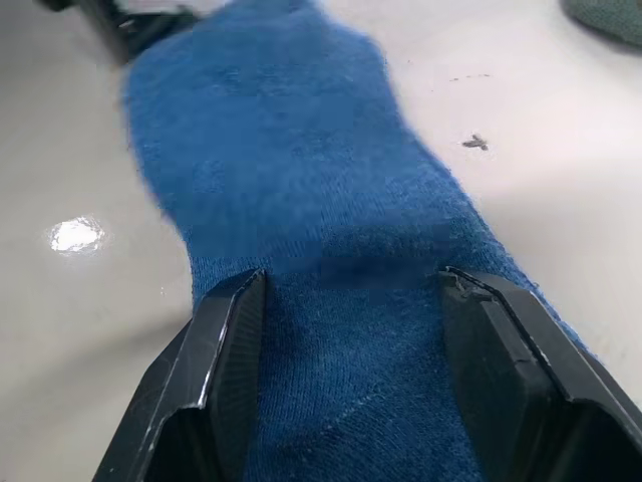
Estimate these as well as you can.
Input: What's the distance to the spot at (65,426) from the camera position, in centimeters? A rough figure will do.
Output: about 9 cm
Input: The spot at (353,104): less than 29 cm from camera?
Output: yes
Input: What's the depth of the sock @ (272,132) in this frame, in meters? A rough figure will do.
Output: about 0.12 m
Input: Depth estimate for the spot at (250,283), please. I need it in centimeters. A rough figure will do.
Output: about 9 cm
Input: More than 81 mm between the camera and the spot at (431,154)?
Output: yes
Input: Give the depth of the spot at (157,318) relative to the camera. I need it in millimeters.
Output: about 100 mm
